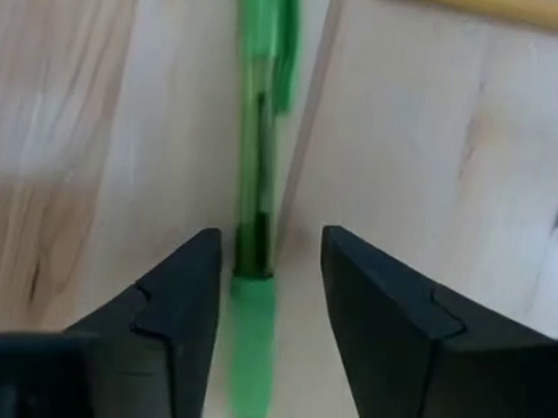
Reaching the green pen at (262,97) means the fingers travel 0 centimetres to the left, 4 centimetres up and 1 centimetre forward.
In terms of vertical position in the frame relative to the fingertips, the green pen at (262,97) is further up.
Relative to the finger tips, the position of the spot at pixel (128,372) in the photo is lower.
